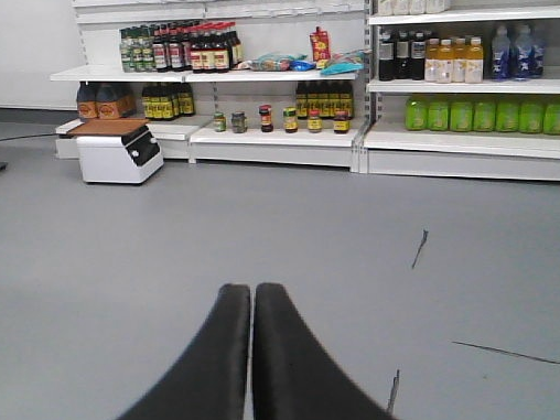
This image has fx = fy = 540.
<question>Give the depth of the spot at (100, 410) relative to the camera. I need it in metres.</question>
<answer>1.4 meters</answer>
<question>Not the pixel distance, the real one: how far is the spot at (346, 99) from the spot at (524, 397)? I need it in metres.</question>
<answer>1.8 meters</answer>
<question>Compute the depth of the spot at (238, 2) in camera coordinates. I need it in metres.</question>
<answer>2.9 meters</answer>
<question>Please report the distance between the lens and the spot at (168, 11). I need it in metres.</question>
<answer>3.1 meters</answer>
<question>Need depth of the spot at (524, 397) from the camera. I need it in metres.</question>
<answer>1.4 meters</answer>
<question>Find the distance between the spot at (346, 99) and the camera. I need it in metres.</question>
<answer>2.8 meters</answer>
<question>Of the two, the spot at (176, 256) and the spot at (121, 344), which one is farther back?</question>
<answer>The spot at (176, 256)</answer>
